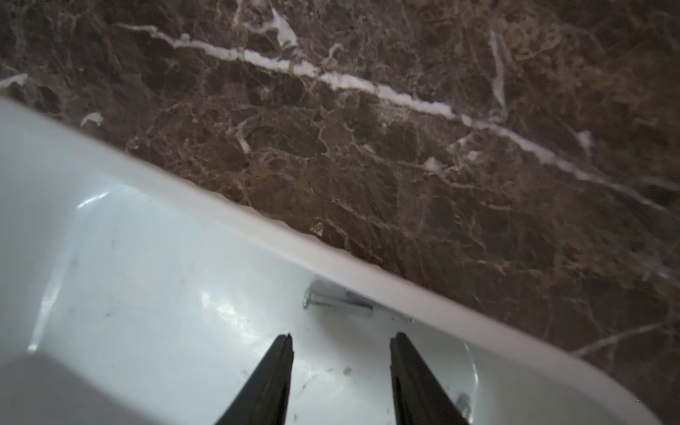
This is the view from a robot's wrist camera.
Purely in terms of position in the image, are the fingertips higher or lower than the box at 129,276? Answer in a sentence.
The fingertips are lower in the image.

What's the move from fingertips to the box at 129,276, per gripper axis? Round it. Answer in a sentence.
The end effector reaches the box at 129,276 with its fingertips after moving 11 centimeters to the left, 1 centimeter up and 3 centimeters forward.

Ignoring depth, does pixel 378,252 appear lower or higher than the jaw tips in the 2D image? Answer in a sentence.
Pixel 378,252 is higher in the 2D image.

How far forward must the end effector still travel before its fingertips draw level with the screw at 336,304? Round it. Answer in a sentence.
Projected onto the approach axis, the distance from the fingertips to the screw at 336,304 comes to 2 centimeters.

